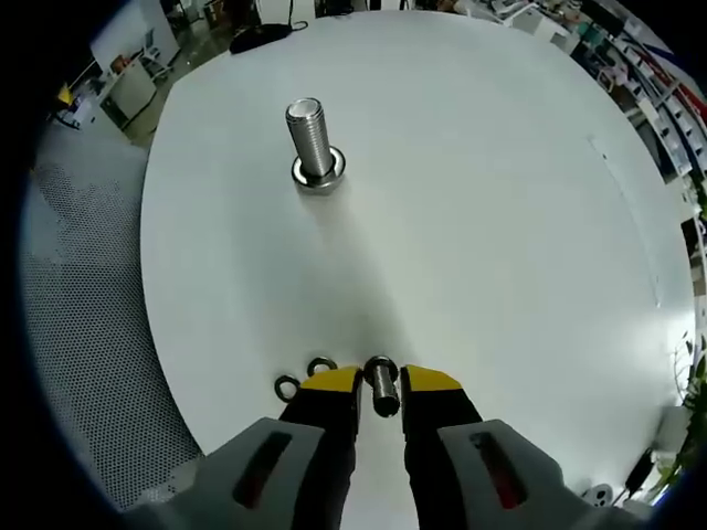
So how far away from us is the spot at (508, 297) in this picture? No need to be exact. Reply in plain English. Approximately 14 cm.
Range to the spot at (433, 183)? No need to be exact. Reply in plain English. The camera is 16 cm from the spot at (433, 183).
What's the depth of the spot at (398, 239) in this frame? No need to be exact. Reply in plain English. I'd say 15 cm.
What is the distance between the camera and the spot at (366, 239)? No need to be exact. Reply in plain English. About 15 cm from the camera.
Between the spot at (398, 239) and the spot at (248, 343), what's the distance? No need to be exact. Reply in plain English. Around 12 cm.
Estimate the camera's range to the spot at (345, 301). No need to be exact. Reply in plain English. Looks like 14 cm.
